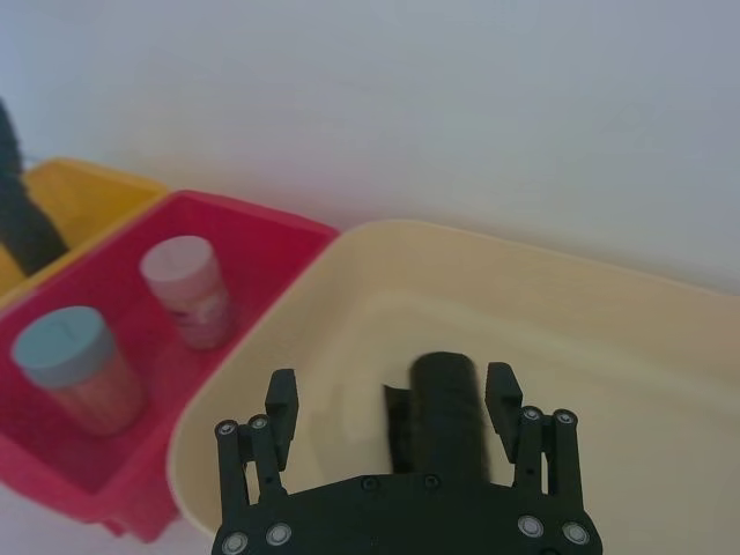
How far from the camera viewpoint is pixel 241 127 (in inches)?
16.44

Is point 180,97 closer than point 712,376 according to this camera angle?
No

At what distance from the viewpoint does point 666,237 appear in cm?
29.4

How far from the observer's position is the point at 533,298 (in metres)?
0.33

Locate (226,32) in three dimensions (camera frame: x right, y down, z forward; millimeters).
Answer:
(-116, -193, 356)

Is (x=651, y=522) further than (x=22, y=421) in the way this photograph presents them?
No

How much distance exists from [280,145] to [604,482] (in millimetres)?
356

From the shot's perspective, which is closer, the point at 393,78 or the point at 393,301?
the point at 393,78

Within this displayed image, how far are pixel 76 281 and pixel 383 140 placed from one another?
27.0cm

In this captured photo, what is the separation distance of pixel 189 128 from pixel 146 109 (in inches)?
2.07

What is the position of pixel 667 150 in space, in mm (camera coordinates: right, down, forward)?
(170, -73, 259)

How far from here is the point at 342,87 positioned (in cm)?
33.7

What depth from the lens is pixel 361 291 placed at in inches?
14.52

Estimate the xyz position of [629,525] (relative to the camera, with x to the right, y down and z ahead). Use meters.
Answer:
(0.143, 0.138, 0.250)

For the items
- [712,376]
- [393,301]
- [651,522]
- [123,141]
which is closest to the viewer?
[651,522]

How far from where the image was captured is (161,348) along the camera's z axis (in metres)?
0.36

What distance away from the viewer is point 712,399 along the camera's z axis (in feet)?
0.97

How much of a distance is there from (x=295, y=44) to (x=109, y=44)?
220 millimetres

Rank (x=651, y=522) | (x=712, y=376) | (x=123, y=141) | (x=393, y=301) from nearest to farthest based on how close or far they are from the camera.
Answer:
1. (x=651, y=522)
2. (x=712, y=376)
3. (x=393, y=301)
4. (x=123, y=141)

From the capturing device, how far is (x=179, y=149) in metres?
0.47

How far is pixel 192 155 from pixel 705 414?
1.611 ft

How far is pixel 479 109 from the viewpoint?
29.8 centimetres

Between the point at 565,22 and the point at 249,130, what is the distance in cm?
27.7
